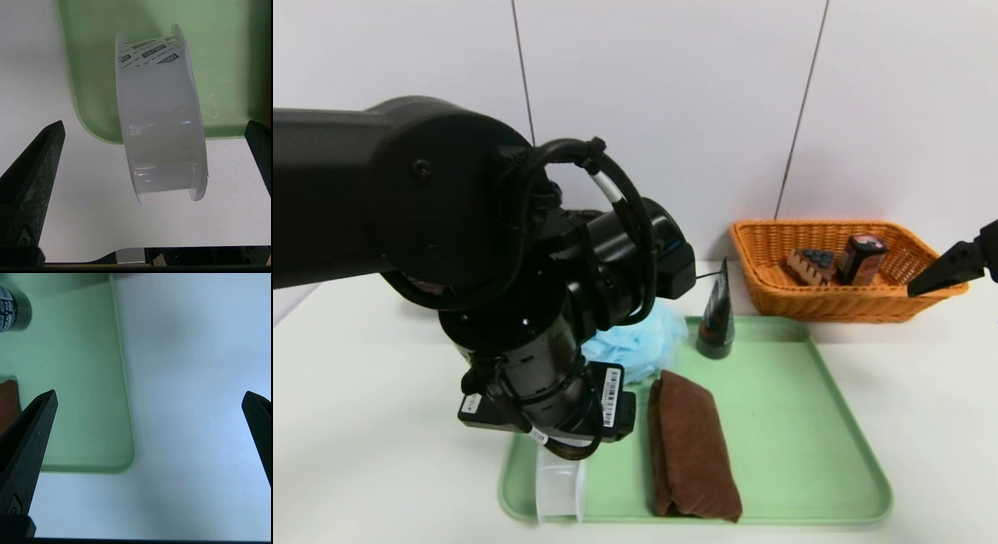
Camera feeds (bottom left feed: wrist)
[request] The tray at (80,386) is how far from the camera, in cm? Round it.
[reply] 31 cm
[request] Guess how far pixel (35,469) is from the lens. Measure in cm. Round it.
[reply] 10 cm
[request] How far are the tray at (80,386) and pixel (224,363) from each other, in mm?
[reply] 171 mm
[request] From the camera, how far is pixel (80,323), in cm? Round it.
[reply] 29 cm
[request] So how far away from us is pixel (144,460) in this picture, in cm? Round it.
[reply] 31 cm
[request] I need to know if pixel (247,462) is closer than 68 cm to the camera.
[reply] Yes
